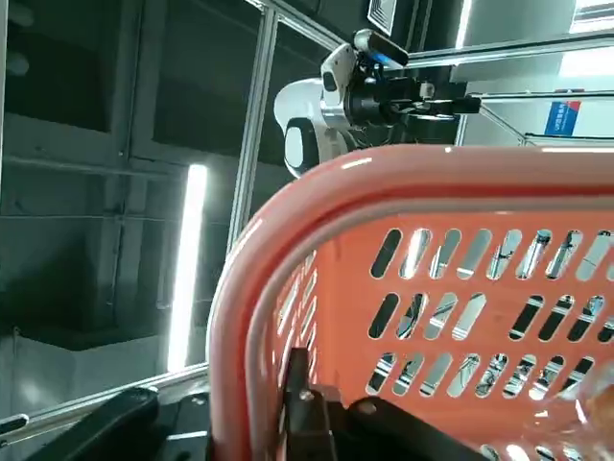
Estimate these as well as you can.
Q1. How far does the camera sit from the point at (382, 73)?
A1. approx. 51.4 centimeters

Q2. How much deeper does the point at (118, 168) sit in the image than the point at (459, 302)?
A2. approx. 235.7 centimeters

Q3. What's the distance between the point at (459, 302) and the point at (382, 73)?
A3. approx. 39.8 centimeters

